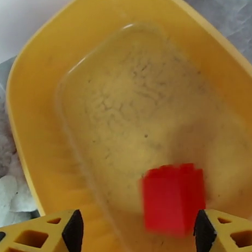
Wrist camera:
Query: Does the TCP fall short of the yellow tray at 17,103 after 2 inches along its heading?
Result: yes
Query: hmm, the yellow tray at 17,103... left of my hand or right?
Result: Easy: left.
